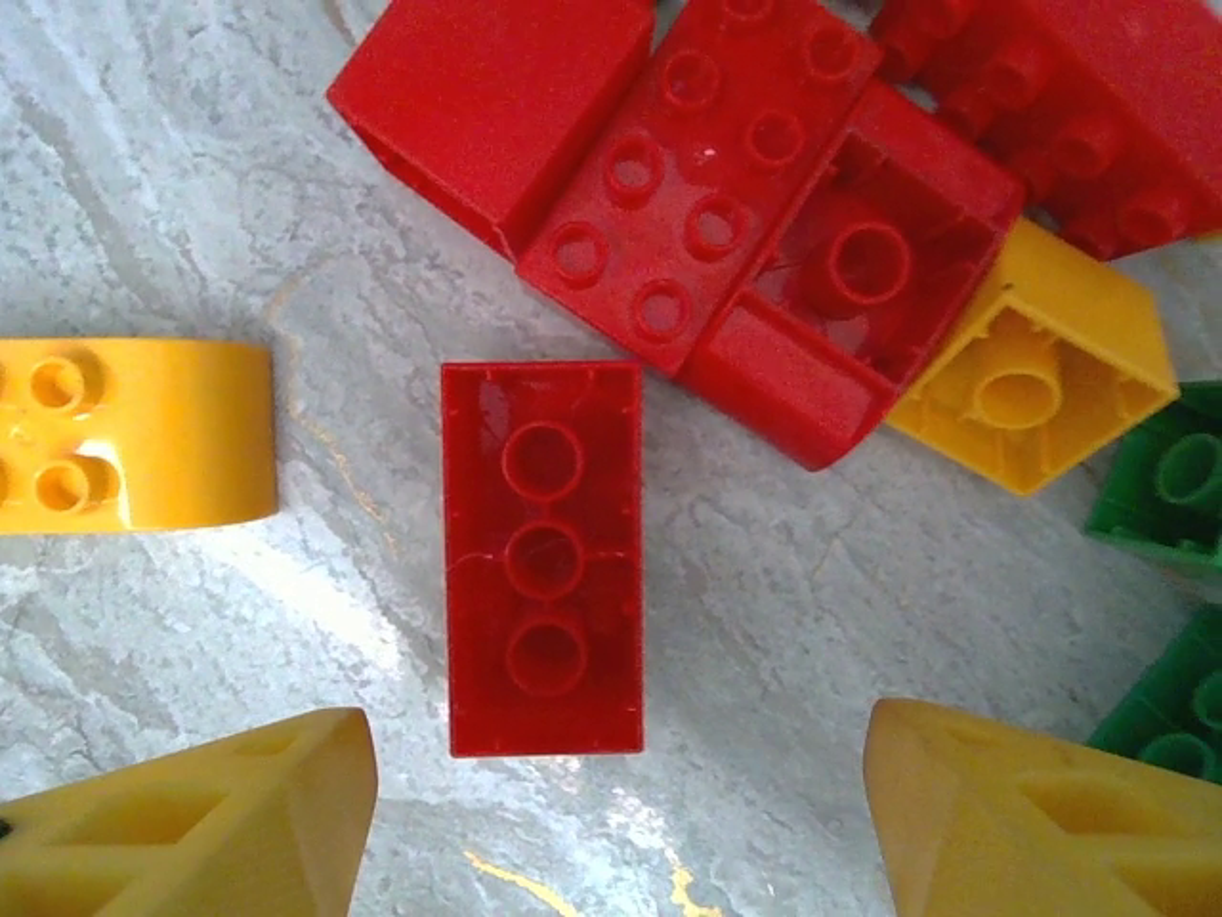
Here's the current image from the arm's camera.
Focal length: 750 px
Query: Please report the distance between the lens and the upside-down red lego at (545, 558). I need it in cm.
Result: Estimated at 12.5cm.
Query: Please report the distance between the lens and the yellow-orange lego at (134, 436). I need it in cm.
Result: Estimated at 12.0cm.
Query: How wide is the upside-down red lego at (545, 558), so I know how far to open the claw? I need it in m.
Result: I'd estimate 0.031m.
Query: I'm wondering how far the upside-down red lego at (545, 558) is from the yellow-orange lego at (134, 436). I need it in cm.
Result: Roughly 6.9cm.
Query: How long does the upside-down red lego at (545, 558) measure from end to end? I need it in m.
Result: Around 0.063m long.
